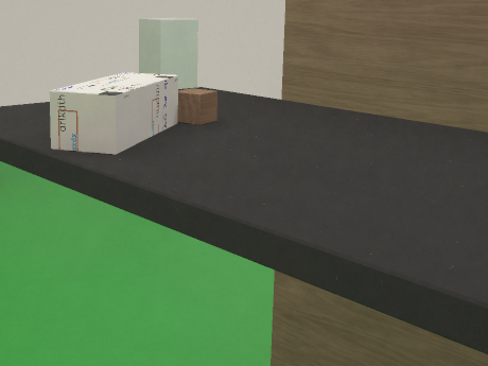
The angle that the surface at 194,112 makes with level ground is 90°.
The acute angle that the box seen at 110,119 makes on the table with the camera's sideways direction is 76°.
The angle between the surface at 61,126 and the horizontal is 90°.
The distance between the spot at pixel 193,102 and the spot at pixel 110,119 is 20.5 cm.
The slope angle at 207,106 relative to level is 90°.
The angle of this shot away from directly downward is 75°.
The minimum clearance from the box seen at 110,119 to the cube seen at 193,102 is 0.7 cm.
